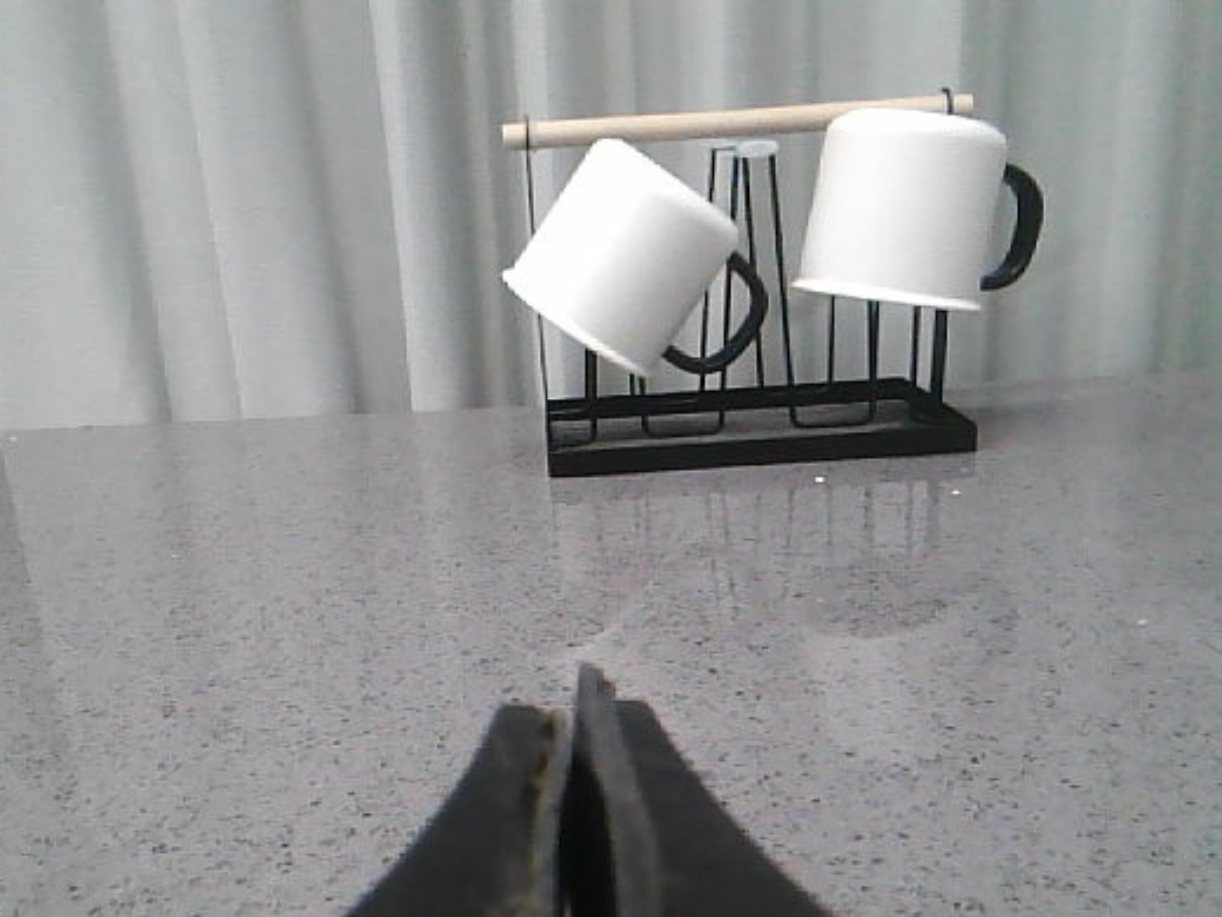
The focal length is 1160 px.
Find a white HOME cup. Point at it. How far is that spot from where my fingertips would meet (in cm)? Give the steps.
Where the fingertips would meet: pixel (563, 846), depth: about 11.6 cm
White HOME cup: pixel (908, 177), depth: about 52.8 cm
Ahead = object depth - fingertip depth = 52.8 - 11.6 = 41.2 cm
Right of the fingertips: about 15.5 cm
Down from the fingertips: about -18.7 cm
Distance = sqrt(ahead^2 + right^2 + down^2) = sqrt(41.2^2 + 15.5^2 + (-18.7)^2) = 47.8 cm
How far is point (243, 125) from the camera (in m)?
0.703
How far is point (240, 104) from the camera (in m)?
0.699
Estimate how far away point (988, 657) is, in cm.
38.2
